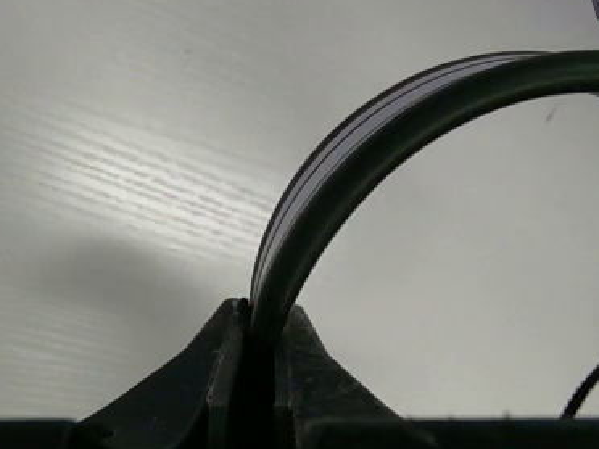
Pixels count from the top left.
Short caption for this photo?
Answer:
Gripper holding a curved dark band
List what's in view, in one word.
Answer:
Band
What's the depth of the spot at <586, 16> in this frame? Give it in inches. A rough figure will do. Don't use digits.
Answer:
nineteen inches
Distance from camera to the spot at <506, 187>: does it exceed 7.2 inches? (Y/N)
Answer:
Y
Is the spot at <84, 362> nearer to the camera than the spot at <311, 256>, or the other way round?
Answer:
the spot at <311, 256>
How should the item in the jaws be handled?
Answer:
Gently, without bending or twisting it
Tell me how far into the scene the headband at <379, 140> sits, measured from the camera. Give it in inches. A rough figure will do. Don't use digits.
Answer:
five inches
